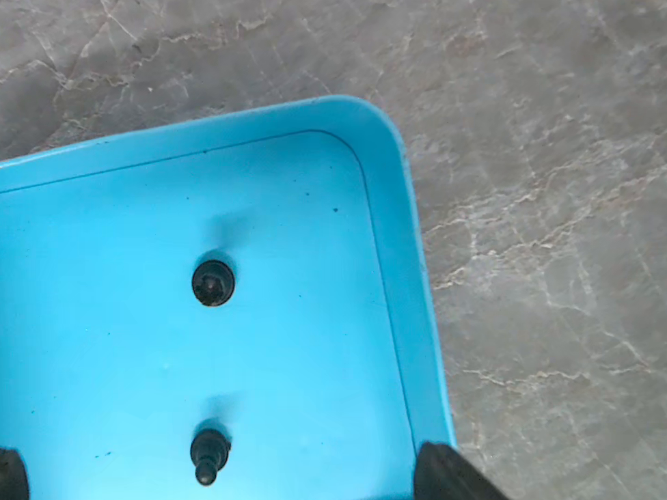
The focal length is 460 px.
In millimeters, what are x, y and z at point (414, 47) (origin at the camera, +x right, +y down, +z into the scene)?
(33, -81, 202)

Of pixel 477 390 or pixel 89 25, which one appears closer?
pixel 89 25

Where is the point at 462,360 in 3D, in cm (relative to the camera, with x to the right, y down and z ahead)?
(4.9, 4.1, 21.1)

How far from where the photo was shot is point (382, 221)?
188mm

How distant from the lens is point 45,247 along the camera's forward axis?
0.173 metres

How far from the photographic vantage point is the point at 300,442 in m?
0.198

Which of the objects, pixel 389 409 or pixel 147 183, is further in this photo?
pixel 389 409

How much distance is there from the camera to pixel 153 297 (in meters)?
0.183

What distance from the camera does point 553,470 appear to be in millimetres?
219

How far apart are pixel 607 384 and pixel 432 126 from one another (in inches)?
4.67

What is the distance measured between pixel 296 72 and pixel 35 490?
0.651 ft

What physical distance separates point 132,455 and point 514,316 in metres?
0.166

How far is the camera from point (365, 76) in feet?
0.652

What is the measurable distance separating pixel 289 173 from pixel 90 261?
9.1 centimetres

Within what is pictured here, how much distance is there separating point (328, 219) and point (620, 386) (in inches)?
5.16

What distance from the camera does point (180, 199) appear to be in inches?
7.21

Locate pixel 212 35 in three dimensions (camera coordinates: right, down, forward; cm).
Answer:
(-5.2, -8.6, 18.5)

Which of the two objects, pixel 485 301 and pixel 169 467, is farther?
pixel 485 301

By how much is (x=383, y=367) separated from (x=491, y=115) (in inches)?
4.23

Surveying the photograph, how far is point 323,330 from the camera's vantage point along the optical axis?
0.197 metres

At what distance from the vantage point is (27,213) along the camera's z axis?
0.171 m
